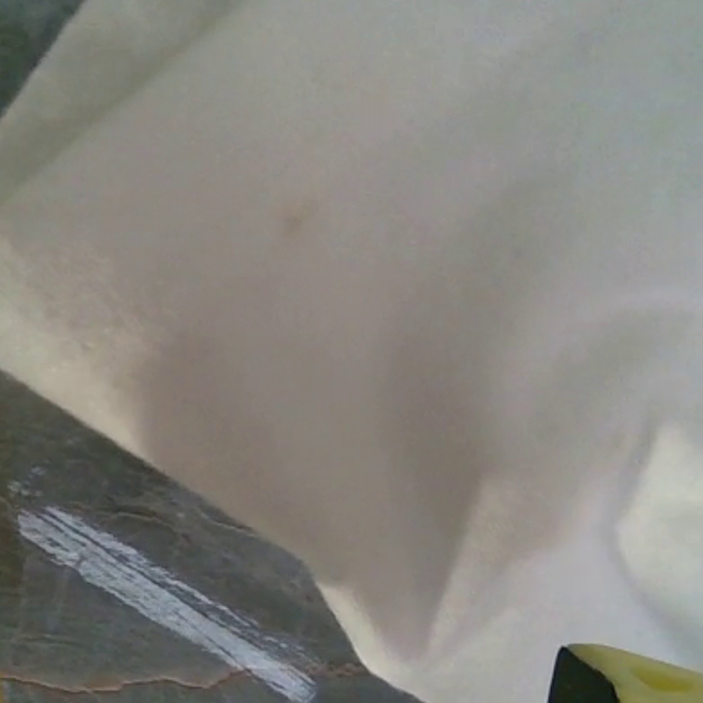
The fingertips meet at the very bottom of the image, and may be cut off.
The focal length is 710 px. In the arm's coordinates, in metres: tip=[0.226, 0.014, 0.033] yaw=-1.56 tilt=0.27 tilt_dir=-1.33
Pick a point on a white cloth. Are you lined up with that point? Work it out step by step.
White cloth: pixel (459, 283)
Spot straight below the gripper: (234, 574)
Offset right in the image ≈ 0.036 m
Offset up in the image ≈ 0.046 m
Image right, in the arm's axes = (cos(yaw), sin(yaw)) = (cos(-1.56), sin(-1.56)) = (0.011, -1.000)
Image up, in the arm's axes = (-sin(yaw), cos(yaw)) = (1.000, 0.011)
Move = offset right * image right + offset up * image up = 0.036 * (0.011, -1.000) + 0.046 * (1.000, 0.011) = (0.046, -0.035) m
Goal = tip + move = (0.226, 0.014) + (0.046, -0.035) = (0.272, -0.021) m
Distance to move = sqrt(0.046^2 + (-0.035)^2) = 0.058 m
Lined up (within 0.02 m)? 0.058 >= 0.02, so no
